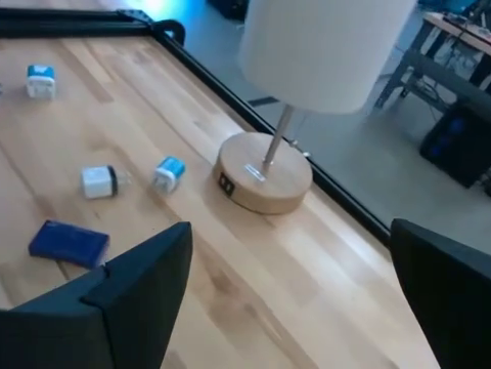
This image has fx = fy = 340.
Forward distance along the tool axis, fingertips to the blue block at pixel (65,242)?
About 18.1 centimeters.

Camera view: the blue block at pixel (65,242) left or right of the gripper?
Left.

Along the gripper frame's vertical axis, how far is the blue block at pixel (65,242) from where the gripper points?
11.0 centimeters down.

